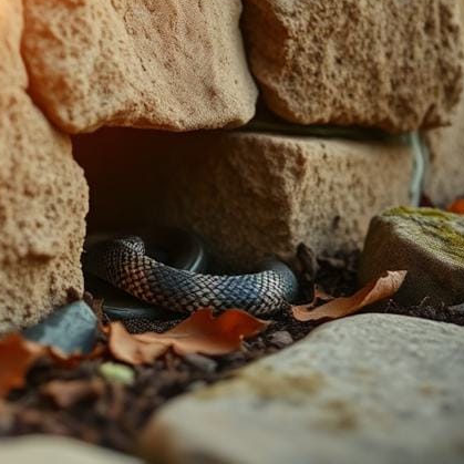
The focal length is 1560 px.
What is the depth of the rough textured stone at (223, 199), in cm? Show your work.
Opposite edges: (90, 199), (409, 199)
True size ≈ 27.2 cm
Size in pixels = 409 - 90 = 319 px
Depth = focal length × true size / size in pixels = 1560 × 27.2 / 319 = 133.0 cm
